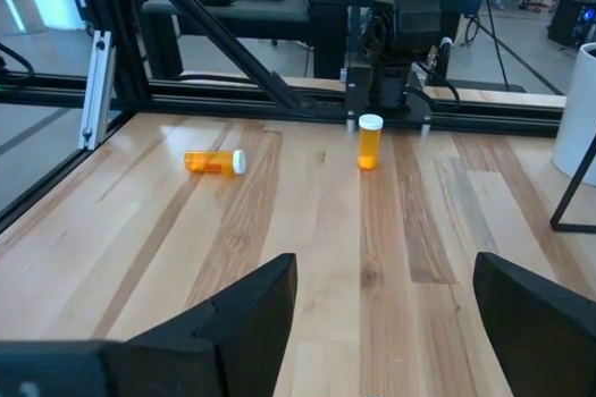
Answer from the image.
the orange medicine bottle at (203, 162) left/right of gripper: left
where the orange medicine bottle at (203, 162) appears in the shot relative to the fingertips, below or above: above
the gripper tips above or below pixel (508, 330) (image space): above
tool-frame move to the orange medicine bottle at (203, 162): 181 mm left; 44 mm down; 309 mm forward
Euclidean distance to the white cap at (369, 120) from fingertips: 331 mm
